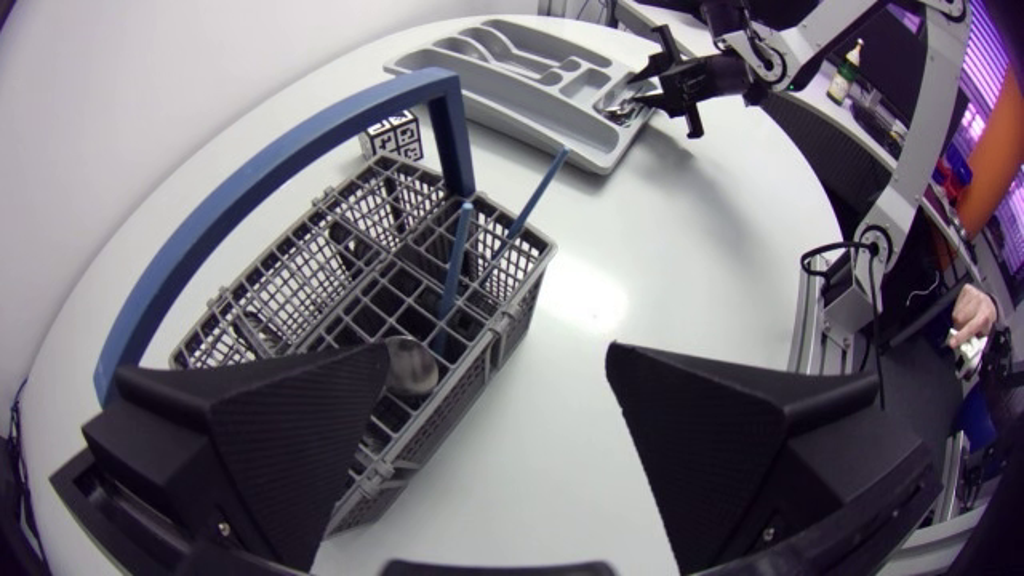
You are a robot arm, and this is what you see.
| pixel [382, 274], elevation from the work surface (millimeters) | 119 |
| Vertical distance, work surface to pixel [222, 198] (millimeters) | 218 |
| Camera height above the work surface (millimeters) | 287 |
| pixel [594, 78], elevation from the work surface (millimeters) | 29 |
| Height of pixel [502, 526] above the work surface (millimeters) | 0 |
